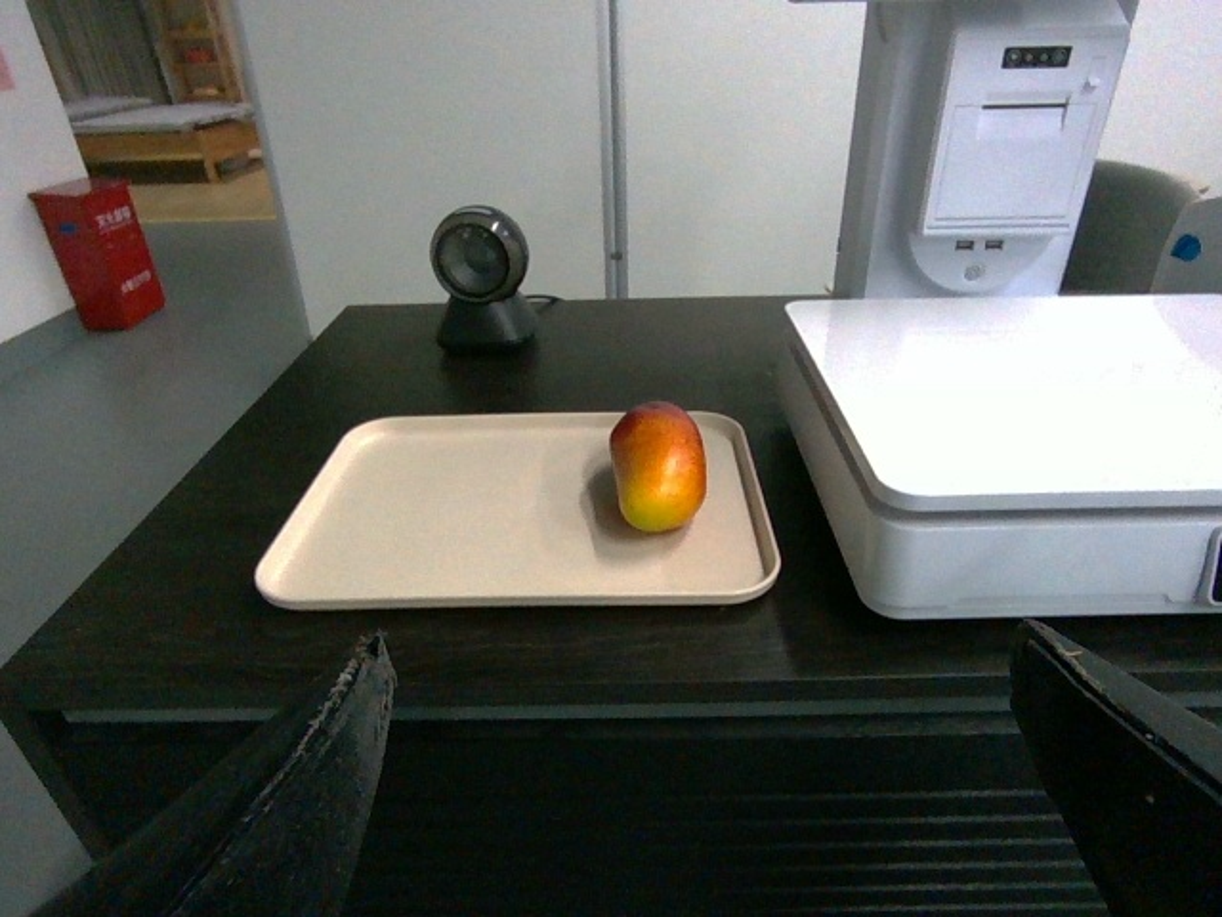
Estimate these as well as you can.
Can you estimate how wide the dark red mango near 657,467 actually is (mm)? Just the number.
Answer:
57
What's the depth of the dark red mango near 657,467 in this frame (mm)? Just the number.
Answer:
457
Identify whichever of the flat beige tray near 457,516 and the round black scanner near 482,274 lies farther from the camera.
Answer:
round black scanner
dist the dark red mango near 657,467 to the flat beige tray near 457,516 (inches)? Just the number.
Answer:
5.5
